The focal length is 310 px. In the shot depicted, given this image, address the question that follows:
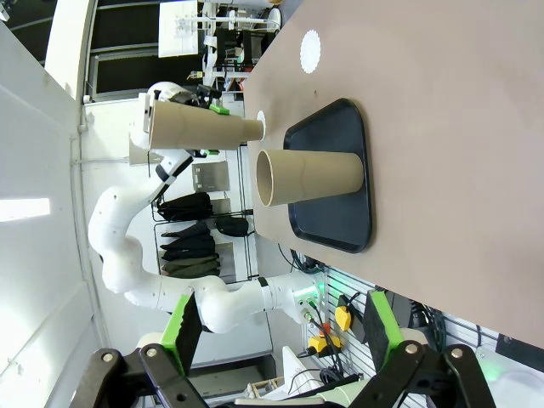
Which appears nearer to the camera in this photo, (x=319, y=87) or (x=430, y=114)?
(x=430, y=114)

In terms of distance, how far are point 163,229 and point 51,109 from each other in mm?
2145

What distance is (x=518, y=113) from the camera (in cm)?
21.6

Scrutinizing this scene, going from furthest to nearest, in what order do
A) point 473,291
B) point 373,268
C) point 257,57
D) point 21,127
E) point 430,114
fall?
point 257,57
point 21,127
point 373,268
point 430,114
point 473,291

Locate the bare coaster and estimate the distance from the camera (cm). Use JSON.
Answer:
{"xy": [311, 51], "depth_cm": 59.2}

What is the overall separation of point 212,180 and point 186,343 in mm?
4182

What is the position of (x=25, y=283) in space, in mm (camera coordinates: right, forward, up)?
(-2058, 1934, -589)

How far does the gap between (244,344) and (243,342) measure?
55 millimetres

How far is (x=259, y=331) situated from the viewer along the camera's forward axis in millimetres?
4485

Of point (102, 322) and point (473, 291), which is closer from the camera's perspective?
point (473, 291)

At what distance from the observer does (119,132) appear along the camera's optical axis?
12.158ft

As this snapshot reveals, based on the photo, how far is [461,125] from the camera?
287 millimetres

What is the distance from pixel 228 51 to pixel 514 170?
3353mm

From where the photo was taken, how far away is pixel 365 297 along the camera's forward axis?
757 mm

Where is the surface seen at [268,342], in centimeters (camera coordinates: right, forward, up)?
(-8.3, 455.3, -202.3)

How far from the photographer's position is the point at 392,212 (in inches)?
16.80

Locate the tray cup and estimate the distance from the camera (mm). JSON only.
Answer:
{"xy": [310, 177], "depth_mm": 442}

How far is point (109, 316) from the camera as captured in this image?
3742 millimetres

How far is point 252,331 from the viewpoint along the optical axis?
4.45m
